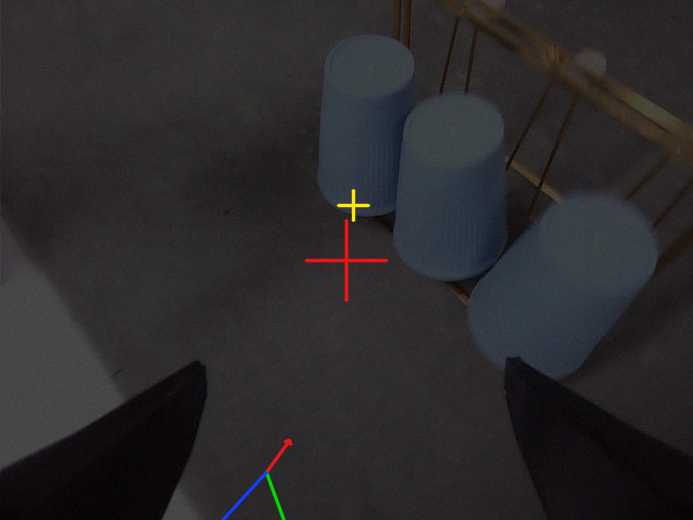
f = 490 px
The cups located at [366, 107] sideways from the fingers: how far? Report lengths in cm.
right: 0.6 centimeters
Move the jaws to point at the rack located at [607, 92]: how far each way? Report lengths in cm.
right: 13.6 centimeters, up: 6.0 centimeters
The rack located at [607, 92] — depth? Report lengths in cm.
about 26.6 centimeters
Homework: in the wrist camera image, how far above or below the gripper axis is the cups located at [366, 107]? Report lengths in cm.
up: 5.0 centimeters
